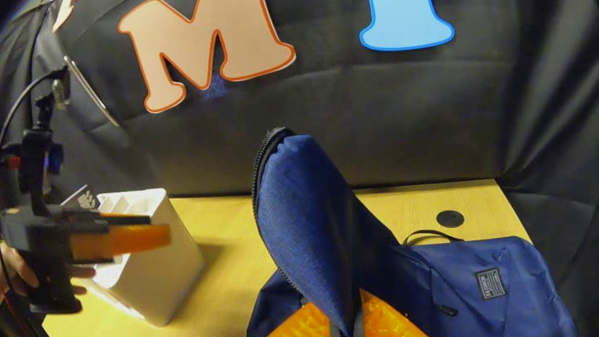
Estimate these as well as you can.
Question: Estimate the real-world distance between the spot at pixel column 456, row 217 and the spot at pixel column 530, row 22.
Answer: ~456 mm.

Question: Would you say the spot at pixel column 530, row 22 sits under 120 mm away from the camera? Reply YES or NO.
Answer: NO.

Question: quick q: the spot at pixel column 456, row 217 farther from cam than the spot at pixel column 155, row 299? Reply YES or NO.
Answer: YES.

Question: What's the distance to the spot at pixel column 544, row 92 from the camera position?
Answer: ~321 mm.

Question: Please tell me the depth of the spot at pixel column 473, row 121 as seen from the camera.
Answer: ~413 mm.

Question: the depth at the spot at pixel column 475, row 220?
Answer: ~398 mm.

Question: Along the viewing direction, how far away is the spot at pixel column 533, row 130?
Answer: ~368 mm.

